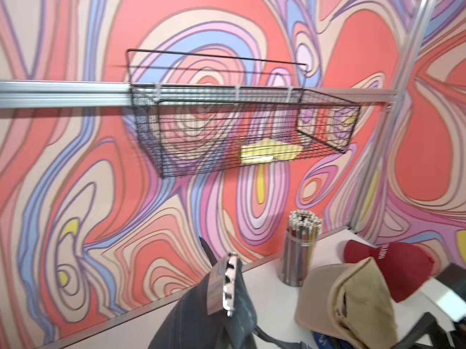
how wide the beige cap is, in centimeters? approx. 23.1 cm
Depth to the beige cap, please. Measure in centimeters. approx. 56.4 cm
